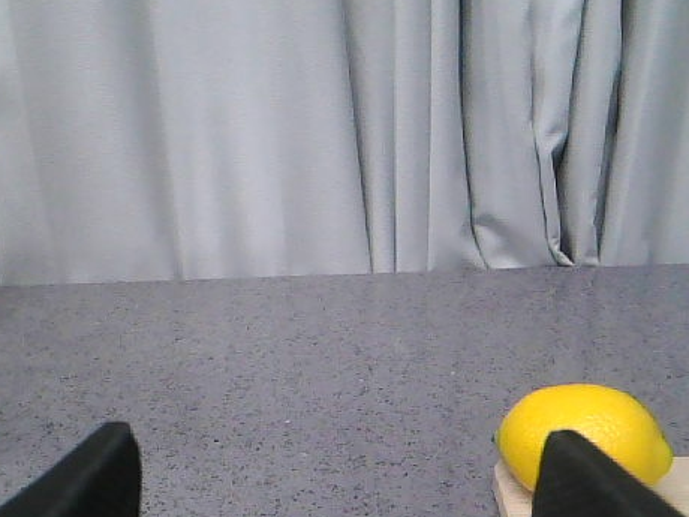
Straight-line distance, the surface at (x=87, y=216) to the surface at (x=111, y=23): 18.4 cm.
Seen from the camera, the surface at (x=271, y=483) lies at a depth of 46.7 cm.
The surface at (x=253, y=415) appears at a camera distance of 53.4 cm.
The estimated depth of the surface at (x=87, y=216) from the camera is 72.3 cm.
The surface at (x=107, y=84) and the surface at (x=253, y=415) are 34.2 cm apart.
